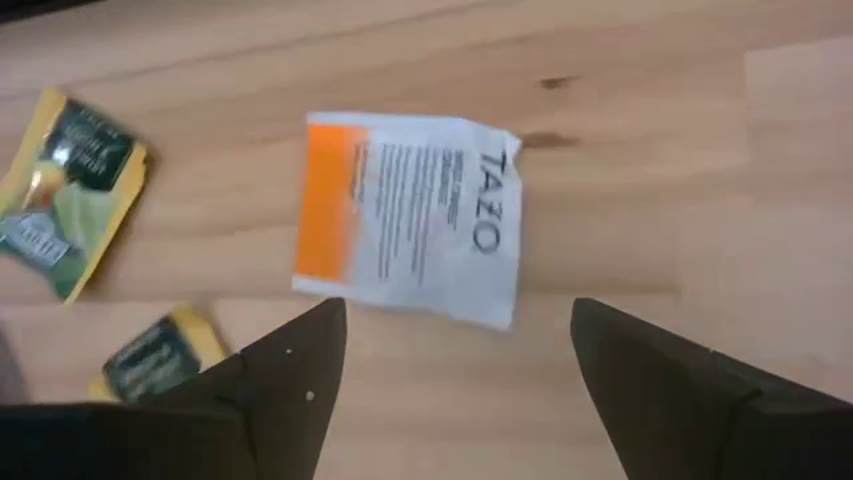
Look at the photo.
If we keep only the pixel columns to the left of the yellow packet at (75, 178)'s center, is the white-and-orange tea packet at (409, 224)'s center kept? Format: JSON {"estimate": "no"}
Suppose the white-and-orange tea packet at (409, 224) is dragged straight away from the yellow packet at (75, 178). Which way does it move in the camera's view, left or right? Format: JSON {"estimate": "right"}
